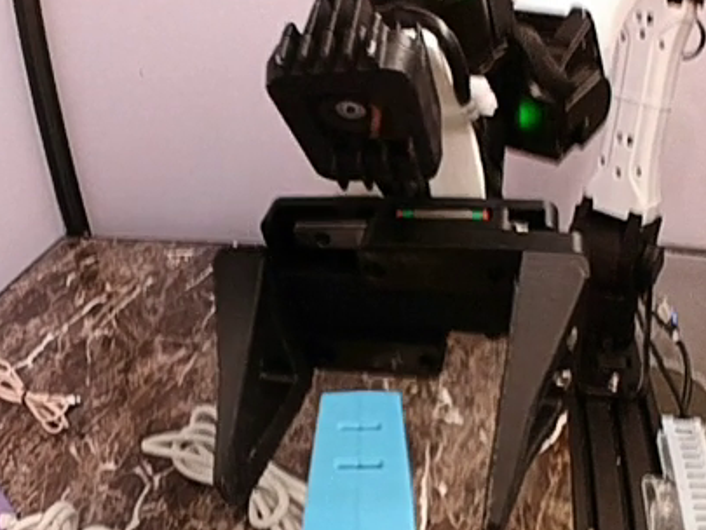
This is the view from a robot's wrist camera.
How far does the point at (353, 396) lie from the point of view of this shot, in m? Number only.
0.117
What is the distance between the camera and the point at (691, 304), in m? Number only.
0.617
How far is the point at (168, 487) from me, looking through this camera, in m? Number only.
0.440
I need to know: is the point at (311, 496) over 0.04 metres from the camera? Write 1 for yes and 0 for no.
1
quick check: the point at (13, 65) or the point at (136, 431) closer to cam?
point at (136, 431)
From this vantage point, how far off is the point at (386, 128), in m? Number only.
0.144
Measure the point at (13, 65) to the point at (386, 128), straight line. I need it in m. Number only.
0.830
